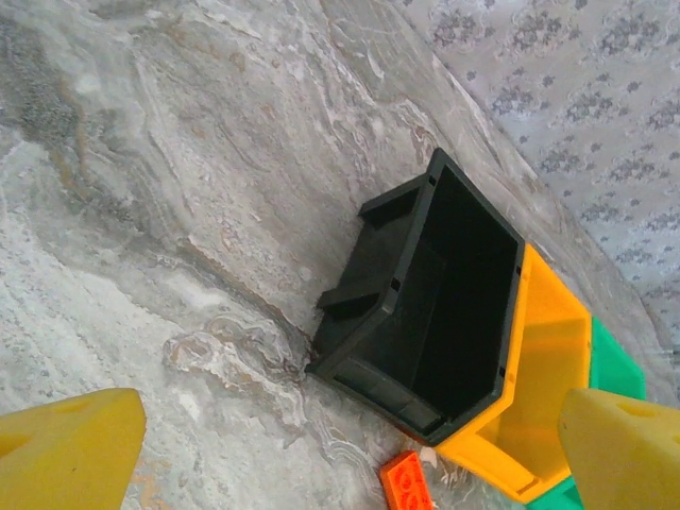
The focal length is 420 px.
The vertical direction in the picture that takes the black bin at [411, 339] to the orange bin at [532, 454] is down.
Since the black bin at [411, 339] won't move, the orange bin at [532, 454] must go to the left in the image to meet it.
